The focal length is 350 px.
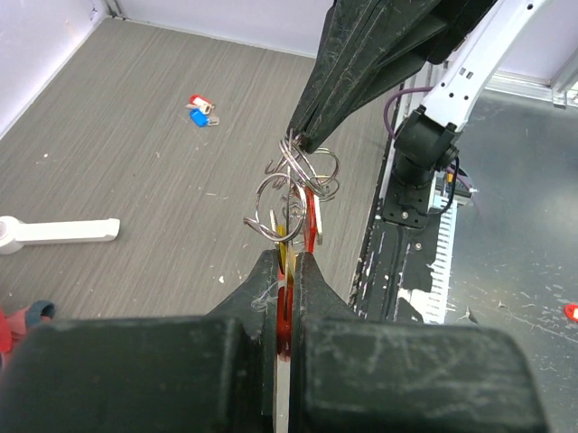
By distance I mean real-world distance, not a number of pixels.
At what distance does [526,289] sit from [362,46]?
0.541 meters

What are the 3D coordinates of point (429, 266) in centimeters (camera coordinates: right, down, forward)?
(21.4, 7.4, 53.8)

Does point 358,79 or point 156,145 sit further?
point 156,145

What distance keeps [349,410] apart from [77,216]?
665 mm

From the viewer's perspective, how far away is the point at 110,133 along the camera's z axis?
66.8cm

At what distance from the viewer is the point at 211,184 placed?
0.614 metres

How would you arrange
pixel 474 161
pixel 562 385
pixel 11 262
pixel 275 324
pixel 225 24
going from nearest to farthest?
pixel 275 324, pixel 562 385, pixel 11 262, pixel 474 161, pixel 225 24

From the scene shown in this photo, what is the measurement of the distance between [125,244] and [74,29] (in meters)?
0.561

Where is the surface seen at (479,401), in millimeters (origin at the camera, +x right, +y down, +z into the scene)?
(17, 16, 31)

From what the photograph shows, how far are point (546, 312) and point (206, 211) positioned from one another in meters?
0.537

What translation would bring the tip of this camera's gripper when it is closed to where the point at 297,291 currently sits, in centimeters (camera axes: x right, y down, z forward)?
(0.5, 0.3, -5.2)

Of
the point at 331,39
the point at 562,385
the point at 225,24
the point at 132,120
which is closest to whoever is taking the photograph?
the point at 331,39

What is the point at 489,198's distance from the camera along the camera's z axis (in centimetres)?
59.0

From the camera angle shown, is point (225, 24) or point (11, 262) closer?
point (11, 262)

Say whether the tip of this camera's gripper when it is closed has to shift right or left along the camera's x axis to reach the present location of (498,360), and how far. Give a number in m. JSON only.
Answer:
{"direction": "right", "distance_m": 0.022}

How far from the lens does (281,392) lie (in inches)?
4.19

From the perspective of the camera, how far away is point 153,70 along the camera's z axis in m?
0.745

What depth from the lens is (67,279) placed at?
0.540m

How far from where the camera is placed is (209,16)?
31.23 inches

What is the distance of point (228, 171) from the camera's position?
625mm

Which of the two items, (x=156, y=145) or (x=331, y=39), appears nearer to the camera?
(x=331, y=39)

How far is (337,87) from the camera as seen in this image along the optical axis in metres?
0.130

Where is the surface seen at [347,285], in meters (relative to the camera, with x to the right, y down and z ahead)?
(0.087, 0.101, 0.529)

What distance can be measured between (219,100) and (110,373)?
72.5cm

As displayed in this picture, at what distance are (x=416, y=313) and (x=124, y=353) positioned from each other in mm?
528

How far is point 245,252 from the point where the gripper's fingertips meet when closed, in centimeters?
41.3

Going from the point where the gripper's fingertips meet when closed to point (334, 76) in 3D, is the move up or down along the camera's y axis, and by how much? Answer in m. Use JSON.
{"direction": "up", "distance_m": 0.069}
